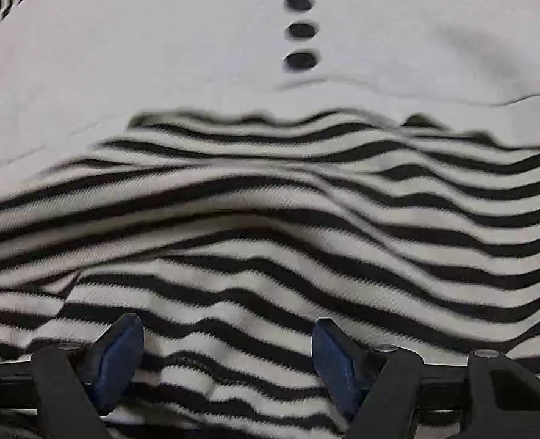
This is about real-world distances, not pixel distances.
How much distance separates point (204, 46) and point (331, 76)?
0.296 feet

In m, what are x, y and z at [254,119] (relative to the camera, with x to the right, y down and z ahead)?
(-0.008, -0.051, 0.228)

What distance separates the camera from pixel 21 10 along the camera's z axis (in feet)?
1.12

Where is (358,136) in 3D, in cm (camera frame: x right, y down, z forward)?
(4.3, -4.0, 21.6)

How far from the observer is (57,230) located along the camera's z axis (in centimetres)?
17.0

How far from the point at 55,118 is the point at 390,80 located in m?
0.20

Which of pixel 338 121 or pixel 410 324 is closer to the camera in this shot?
pixel 410 324

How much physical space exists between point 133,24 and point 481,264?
0.925ft

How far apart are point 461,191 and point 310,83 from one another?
0.10m

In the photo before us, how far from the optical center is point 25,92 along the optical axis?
0.28 metres

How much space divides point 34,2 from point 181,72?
211 millimetres

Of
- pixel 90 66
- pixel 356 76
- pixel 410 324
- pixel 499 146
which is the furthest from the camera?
pixel 90 66

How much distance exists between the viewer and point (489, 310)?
0.16m

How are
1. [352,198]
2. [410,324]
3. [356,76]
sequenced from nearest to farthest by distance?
1. [410,324]
2. [352,198]
3. [356,76]

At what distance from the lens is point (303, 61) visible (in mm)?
257

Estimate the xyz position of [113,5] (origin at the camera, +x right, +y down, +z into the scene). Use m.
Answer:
(-0.124, -0.175, 0.328)

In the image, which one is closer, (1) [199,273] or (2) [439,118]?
(1) [199,273]

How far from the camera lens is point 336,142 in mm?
215

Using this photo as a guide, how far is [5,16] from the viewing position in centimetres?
34.5

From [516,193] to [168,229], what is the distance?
159 mm

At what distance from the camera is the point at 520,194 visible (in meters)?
0.19

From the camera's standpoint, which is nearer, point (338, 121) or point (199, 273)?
point (199, 273)

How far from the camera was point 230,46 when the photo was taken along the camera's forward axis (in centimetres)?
27.8
